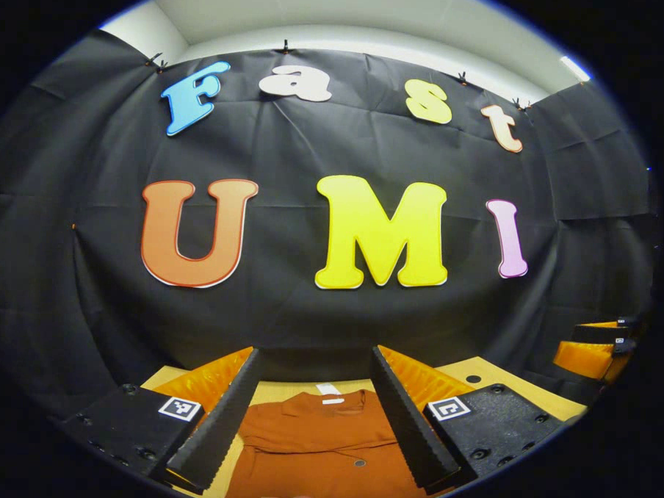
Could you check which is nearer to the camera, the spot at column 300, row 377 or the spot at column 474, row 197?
The spot at column 300, row 377.
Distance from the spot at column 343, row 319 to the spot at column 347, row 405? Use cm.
About 27.7 cm.
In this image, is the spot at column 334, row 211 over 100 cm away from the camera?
No.
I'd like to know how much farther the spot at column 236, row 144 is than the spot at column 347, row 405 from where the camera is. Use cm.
About 11.0 cm.
